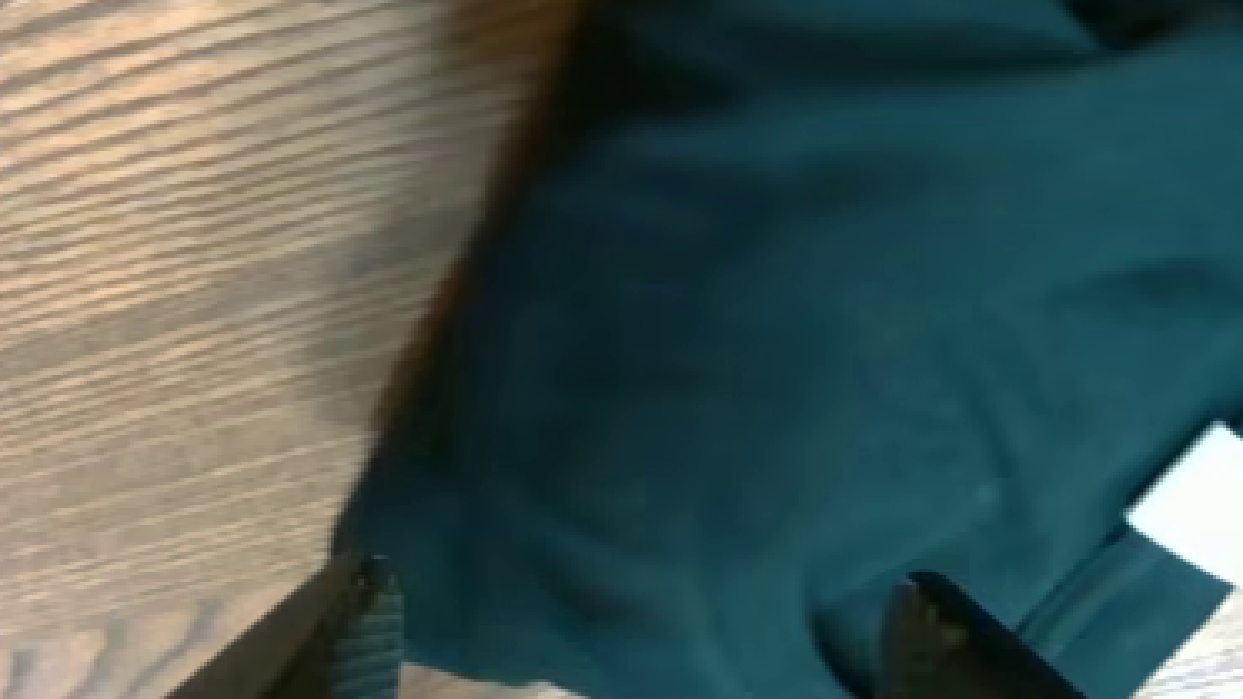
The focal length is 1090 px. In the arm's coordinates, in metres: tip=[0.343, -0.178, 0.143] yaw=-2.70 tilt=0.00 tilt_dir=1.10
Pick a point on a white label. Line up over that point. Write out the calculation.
White label: pixel (1227, 510)
Where the gripper would land: (649, 131)
Gap right in the image ≈ 0.123 m
Gap up in the image ≈ -0.080 m
Image right, in the arm's axes = (cos(yaw), sin(yaw)) = (cos(-2.70), sin(-2.70)) = (-0.904, -0.427)
Image up, in the arm's axes = (-sin(yaw), cos(yaw)) = (0.427, -0.904)
Move = gap right × image right + gap up × image up = 0.123 × (-0.904, -0.427) + (-0.080) × (0.427, -0.904) = (-0.145, 0.020) m
Target = tip + move = (0.343, -0.178) + (-0.145, 0.020) = (0.198, -0.158) m
Length of the move = √((-0.145)² + 0.020²) = 0.146 m
Lined up to begin with (within 0.02 m)? 0.146 ≥ 0.02, so no
